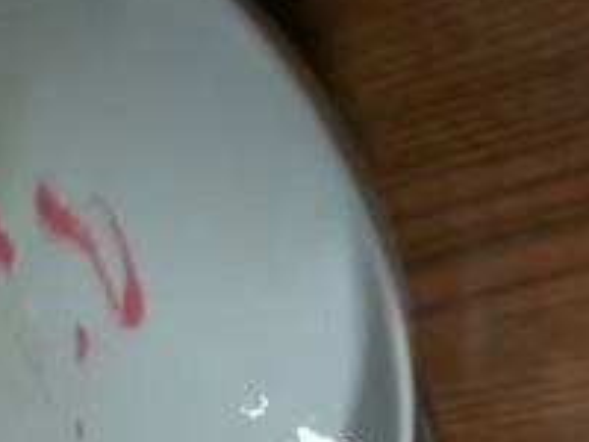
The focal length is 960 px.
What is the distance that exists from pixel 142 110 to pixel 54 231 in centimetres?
4.1

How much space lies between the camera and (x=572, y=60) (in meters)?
0.174

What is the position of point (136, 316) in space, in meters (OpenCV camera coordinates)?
(-0.034, 0.022, 0.216)

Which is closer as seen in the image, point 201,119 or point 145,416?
point 201,119

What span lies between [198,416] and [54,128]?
2.76 inches

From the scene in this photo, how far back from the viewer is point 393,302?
0.166 metres

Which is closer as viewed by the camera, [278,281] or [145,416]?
[278,281]

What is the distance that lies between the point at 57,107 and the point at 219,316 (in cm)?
5.4

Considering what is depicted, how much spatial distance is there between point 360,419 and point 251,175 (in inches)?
2.14

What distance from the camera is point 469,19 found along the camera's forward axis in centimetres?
18.0

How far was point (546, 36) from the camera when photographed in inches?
6.89

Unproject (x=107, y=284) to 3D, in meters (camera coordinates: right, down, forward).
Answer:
(-0.041, 0.014, 0.216)

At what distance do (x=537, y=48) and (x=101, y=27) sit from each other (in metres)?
0.082

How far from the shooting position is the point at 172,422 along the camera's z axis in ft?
0.731

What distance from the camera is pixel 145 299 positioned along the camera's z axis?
213 millimetres

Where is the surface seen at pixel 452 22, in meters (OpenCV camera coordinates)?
(0.030, -0.037, 0.182)

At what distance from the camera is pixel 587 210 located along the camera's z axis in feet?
0.587

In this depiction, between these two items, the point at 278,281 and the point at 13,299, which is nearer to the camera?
the point at 278,281

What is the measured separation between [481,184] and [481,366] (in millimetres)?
39

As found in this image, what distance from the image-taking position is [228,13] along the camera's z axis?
6.63 inches

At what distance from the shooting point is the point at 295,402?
0.202 metres
